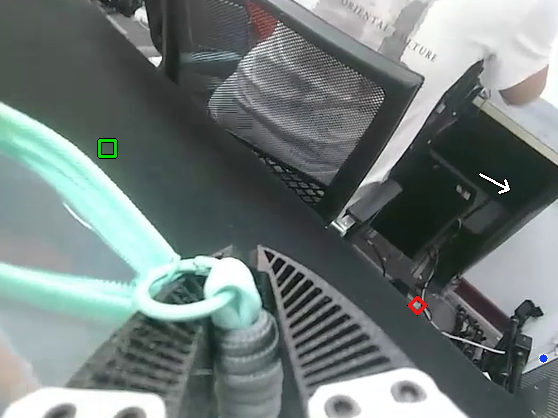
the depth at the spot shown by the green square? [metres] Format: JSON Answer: {"estimate_m": 0.43}
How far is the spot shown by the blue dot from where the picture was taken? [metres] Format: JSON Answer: {"estimate_m": 1.19}
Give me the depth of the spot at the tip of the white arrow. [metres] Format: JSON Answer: {"estimate_m": 1.35}
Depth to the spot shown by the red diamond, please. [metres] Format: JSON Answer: {"estimate_m": 1.43}
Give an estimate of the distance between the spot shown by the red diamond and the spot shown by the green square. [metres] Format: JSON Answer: {"estimate_m": 1.24}
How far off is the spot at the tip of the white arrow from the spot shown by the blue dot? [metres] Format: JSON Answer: {"estimate_m": 0.50}
